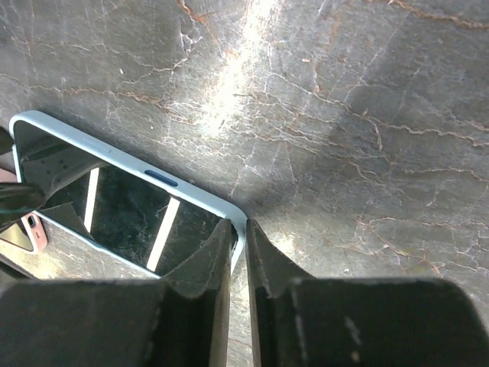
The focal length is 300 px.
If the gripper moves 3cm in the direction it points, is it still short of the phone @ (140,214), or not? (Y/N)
N

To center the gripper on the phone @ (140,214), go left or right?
Left

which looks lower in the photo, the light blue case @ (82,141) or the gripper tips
The gripper tips

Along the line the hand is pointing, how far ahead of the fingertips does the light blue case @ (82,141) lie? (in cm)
4.1cm

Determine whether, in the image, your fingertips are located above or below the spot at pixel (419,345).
Above

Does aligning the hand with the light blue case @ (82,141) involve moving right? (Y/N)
N

